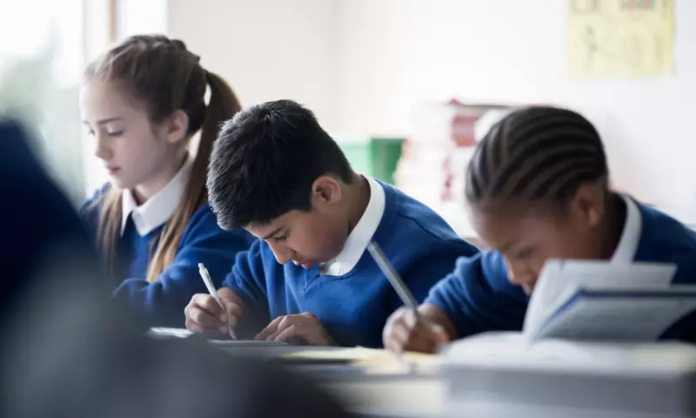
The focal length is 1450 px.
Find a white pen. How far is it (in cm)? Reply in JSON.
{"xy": [215, 295], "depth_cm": 210.8}
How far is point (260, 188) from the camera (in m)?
1.96
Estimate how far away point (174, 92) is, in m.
2.48
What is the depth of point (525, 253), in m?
1.62
